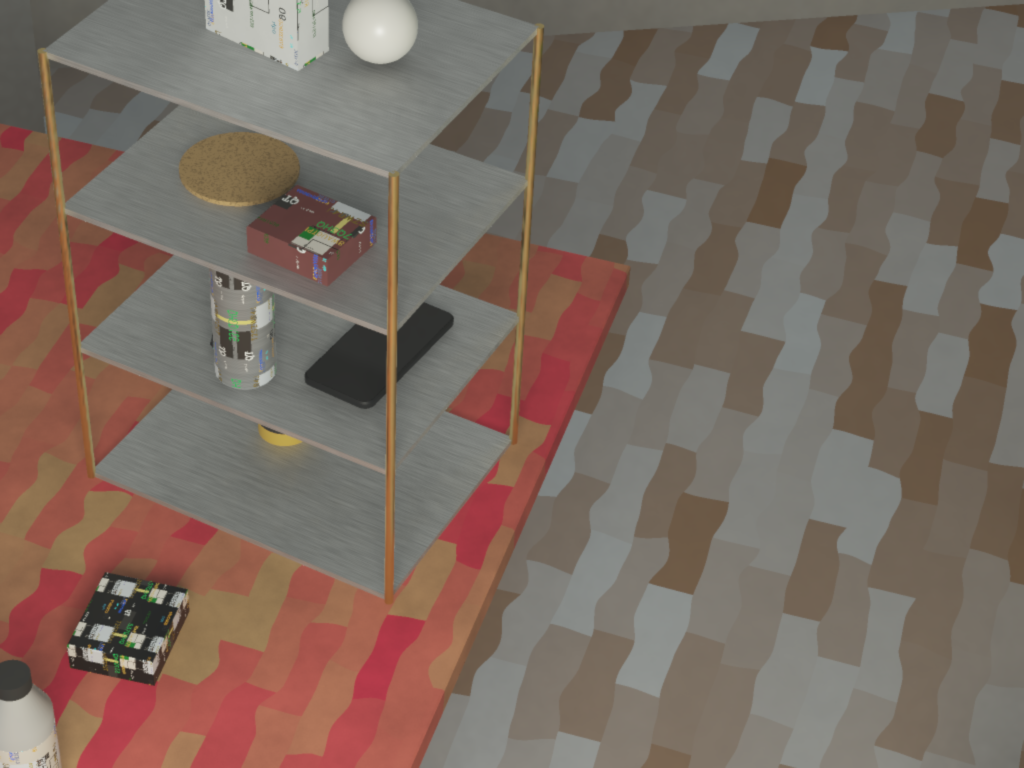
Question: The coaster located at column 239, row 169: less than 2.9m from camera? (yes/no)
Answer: yes

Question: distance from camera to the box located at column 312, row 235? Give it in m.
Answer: Roughly 1.72m from the viewpoint.

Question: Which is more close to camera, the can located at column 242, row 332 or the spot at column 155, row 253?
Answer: The can located at column 242, row 332 sits closer.

